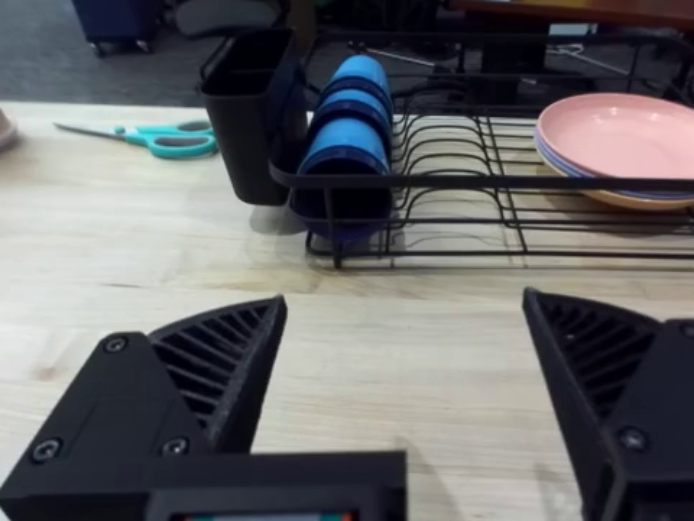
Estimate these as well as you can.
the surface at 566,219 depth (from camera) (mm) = 461
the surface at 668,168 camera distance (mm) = 450
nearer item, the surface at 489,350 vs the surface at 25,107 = surface at 489,350
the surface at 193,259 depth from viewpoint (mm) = 447
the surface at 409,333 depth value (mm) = 371
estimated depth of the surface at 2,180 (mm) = 560
